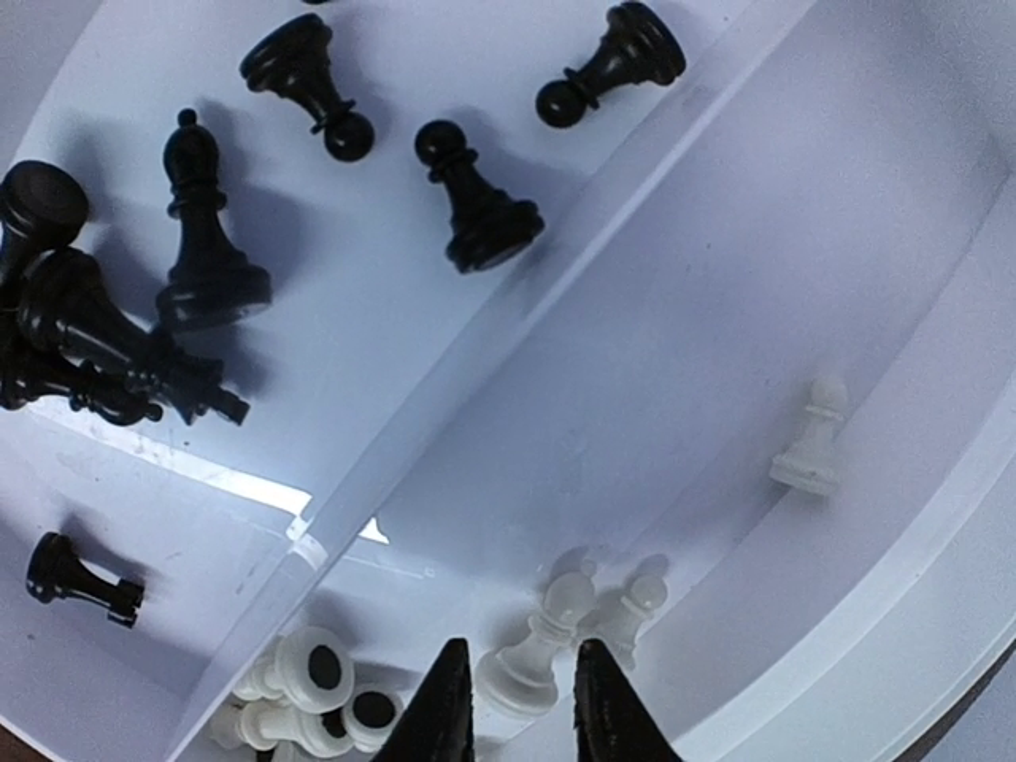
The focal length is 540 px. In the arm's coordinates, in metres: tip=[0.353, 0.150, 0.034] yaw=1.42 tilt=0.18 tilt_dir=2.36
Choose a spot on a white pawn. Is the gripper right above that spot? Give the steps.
White pawn: pixel (805, 467)
Where the gripper would land: (514, 601)
Gap right in the image: about 0.060 m
Gap up in the image: about 0.031 m
Image right, in the arm's axes = (cos(yaw), sin(yaw)) = (cos(1.42), sin(1.42)) = (0.150, 0.989)
Image up, in the arm's axes = (-sin(yaw), cos(yaw)) = (-0.989, 0.150)
Move = gap right * image right + gap up * image up = 0.060 * (0.150, 0.989) + 0.031 * (-0.989, 0.150) = (-0.022, 0.064) m
Target = tip + move = (0.353, 0.150) + (-0.022, 0.064) = (0.331, 0.214) m
Distance to move = sqrt((-0.022)^2 + 0.064^2) = 0.068 m
Lined up (within 0.02 m)? 0.068 >= 0.02, so no
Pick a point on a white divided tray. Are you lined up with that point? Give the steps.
White divided tray: pixel (767, 223)
Where the gripper would land: (514, 601)
Gap right in the image: about 0.051 m
Gap up in the image: about 0.080 m
Image right, in the arm's axes = (cos(yaw), sin(yaw)) = (cos(1.42), sin(1.42)) = (0.150, 0.989)
Image up, in the arm's axes = (-sin(yaw), cos(yaw)) = (-0.989, 0.150)
Move = gap right * image right + gap up * image up = 0.051 * (0.150, 0.989) + 0.080 * (-0.989, 0.150) = (-0.071, 0.062) m
Target = tip + move = (0.353, 0.150) + (-0.071, 0.062) = (0.282, 0.212) m
Distance to move = sqrt((-0.071)^2 + 0.062^2) = 0.094 m
Lined up (within 0.02 m)? 0.094 >= 0.02, so no
